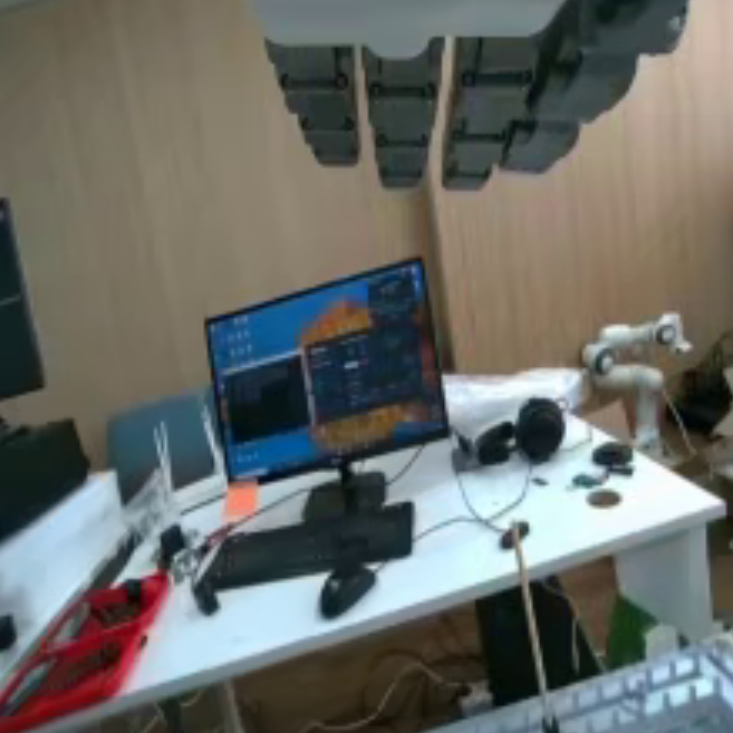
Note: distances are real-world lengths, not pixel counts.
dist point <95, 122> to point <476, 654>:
288 cm
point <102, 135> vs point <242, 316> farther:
point <102, 135>
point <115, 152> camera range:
266 cm
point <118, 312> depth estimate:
274 cm
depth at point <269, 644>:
73 cm
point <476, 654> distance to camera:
169 cm
